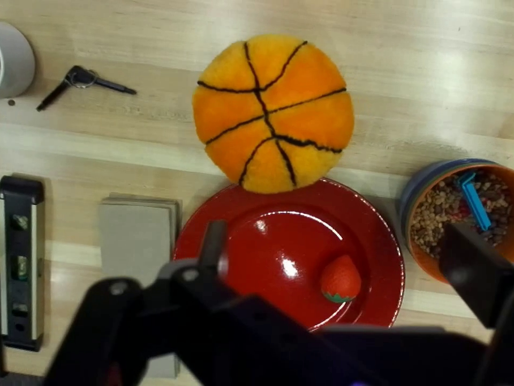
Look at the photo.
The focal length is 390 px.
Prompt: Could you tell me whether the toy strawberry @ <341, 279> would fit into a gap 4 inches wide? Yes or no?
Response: Yes.

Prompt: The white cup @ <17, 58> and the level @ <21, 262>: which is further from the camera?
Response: The level.

